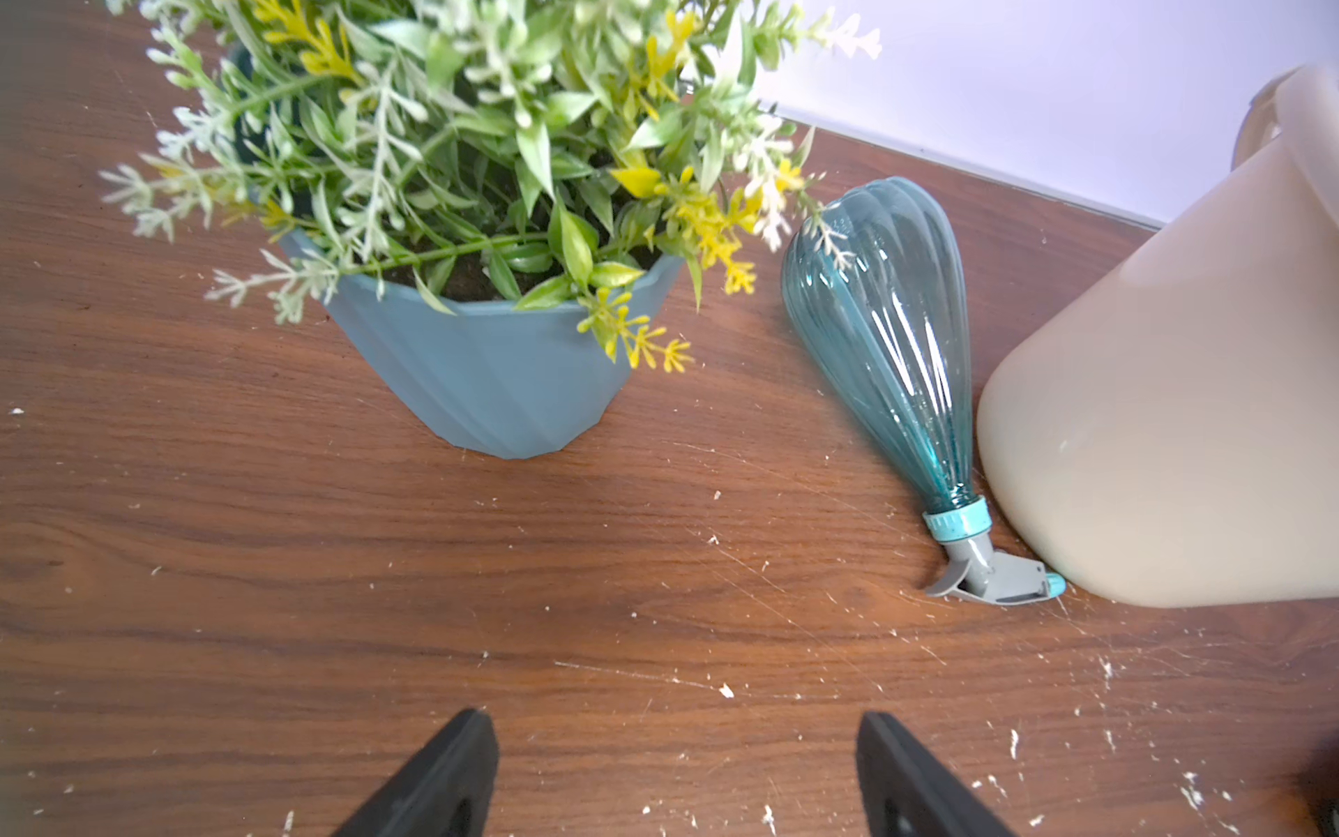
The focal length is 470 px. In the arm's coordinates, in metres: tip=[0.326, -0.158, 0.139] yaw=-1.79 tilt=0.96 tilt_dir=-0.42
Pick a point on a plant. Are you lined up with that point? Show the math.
Plant: pixel (532, 141)
Where the gripper would land if it went straight down: (589, 709)
Gap right in the image ≈ -0.041 m
Gap up in the image ≈ 0.097 m
Image right, in the arm's axes = (cos(yaw), sin(yaw)) = (cos(-1.79), sin(-1.79)) = (-0.217, -0.976)
Image up, in the arm's axes = (-sin(yaw), cos(yaw)) = (0.976, -0.217)
Move = gap right * image right + gap up * image up = -0.041 * (-0.217, -0.976) + 0.097 * (0.976, -0.217) = (0.104, 0.019) m
Goal = tip + move = (0.326, -0.158) + (0.104, 0.019) = (0.430, -0.139) m
Distance to move = sqrt(0.104^2 + 0.019^2) = 0.106 m
Lined up (within 0.02 m)? 0.106 >= 0.02, so no
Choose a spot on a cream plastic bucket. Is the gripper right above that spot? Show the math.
Cream plastic bucket: pixel (1160, 416)
Where the gripper would land if it went straight down: (589, 709)
Gap right in the image ≈ 0.224 m
Gap up in the image ≈ 0.107 m
Image right, in the arm's axes = (cos(yaw), sin(yaw)) = (cos(-1.79), sin(-1.79)) = (-0.217, -0.976)
Image up, in the arm's axes = (-sin(yaw), cos(yaw)) = (0.976, -0.217)
Move = gap right * image right + gap up * image up = 0.224 * (-0.217, -0.976) + 0.107 * (0.976, -0.217) = (0.056, -0.242) m
Goal = tip + move = (0.326, -0.158) + (0.056, -0.242) = (0.382, -0.400) m
Distance to move = sqrt(0.056^2 + (-0.242)^2) = 0.248 m
Lined up (within 0.02 m)? 0.248 >= 0.02, so no
